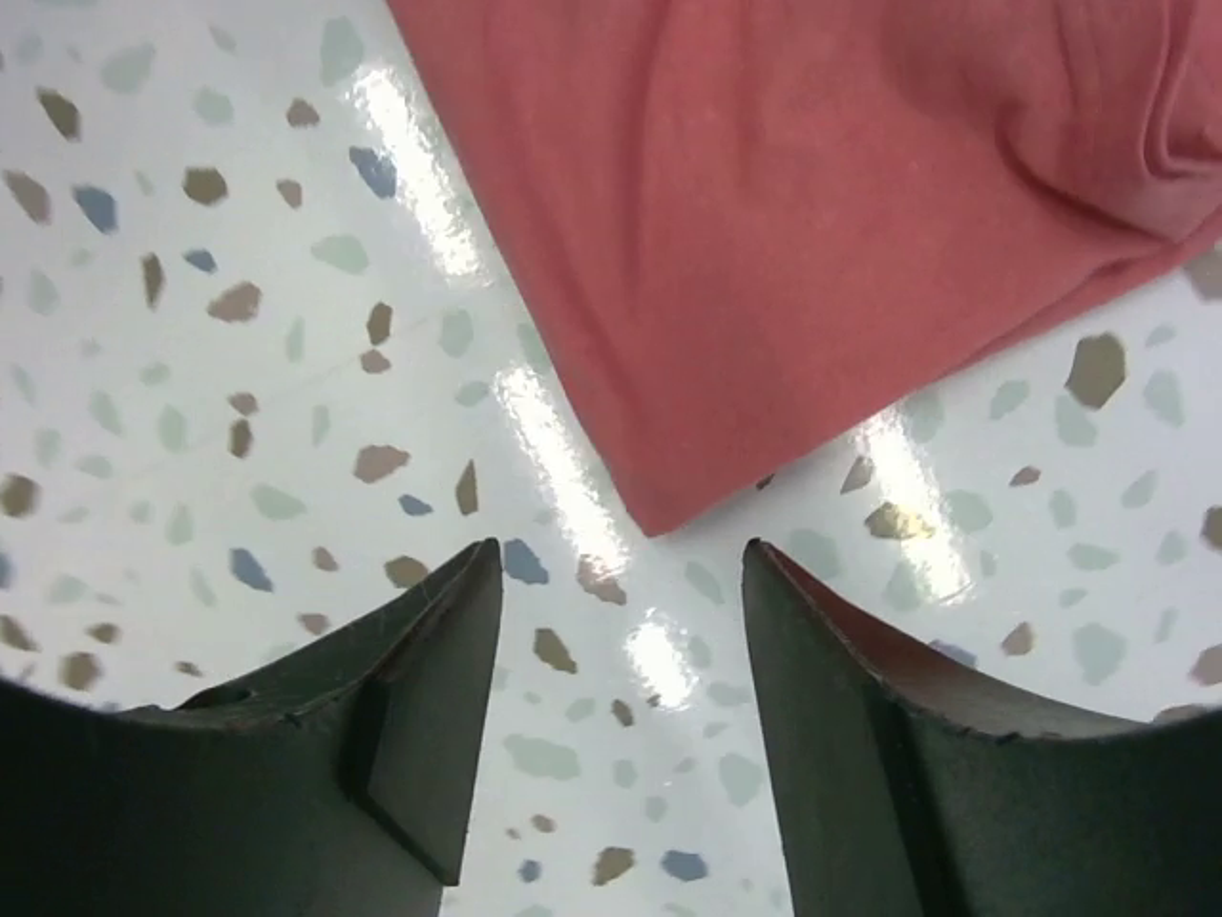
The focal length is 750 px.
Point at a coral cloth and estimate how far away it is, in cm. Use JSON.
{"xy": [770, 211], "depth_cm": 21.6}
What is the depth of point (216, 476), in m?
0.264
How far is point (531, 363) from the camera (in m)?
0.240
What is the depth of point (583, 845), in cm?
26.6
